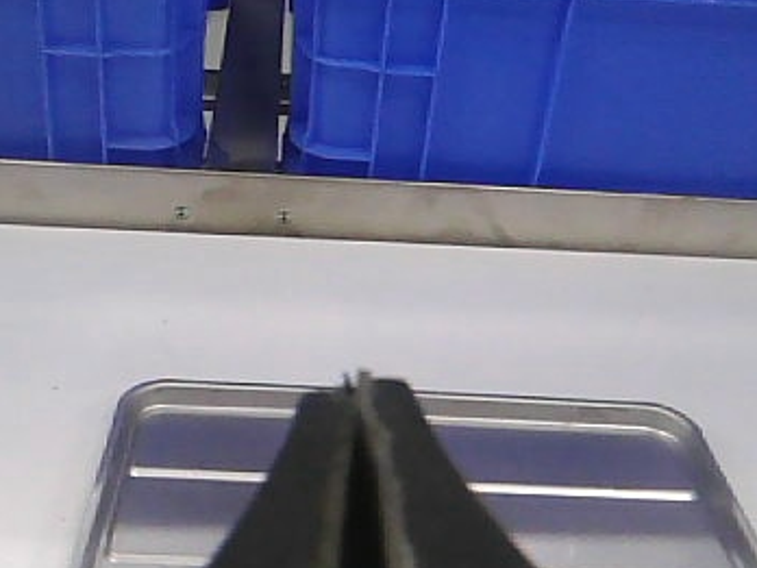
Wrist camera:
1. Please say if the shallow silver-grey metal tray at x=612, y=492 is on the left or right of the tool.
right
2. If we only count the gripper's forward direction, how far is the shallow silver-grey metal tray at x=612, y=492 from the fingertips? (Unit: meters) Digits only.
0.251
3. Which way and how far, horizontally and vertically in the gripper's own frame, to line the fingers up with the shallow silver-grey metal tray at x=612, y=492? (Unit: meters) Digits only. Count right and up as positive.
0.102, -0.192
